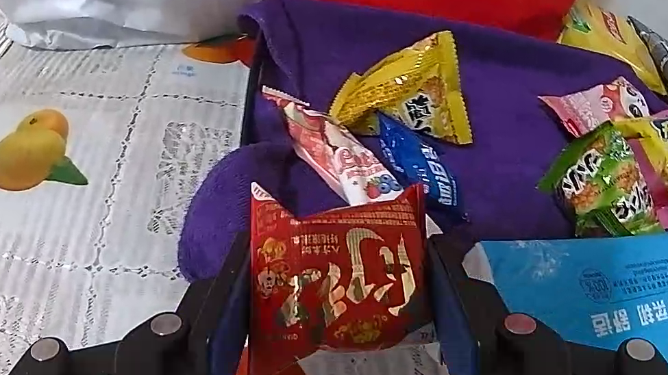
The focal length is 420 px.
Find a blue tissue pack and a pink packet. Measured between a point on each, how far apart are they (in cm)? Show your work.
Blue tissue pack: pixel (601, 293), depth: about 13.5 cm
Pink packet: pixel (350, 169), depth: about 19.3 cm
Gap across the image: about 10.9 cm
Depth gap = 19.3 - 13.5 = 5.8 cm
Total distance = sqrt(gap across the image^2 + depth gap^2) = sqrt(10.9^2 + 5.8^2) = 12.3 cm
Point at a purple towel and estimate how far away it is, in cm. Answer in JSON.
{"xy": [320, 42], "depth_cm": 30.7}
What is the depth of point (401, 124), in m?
0.230
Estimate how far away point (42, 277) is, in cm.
15.6
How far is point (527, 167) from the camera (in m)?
0.263
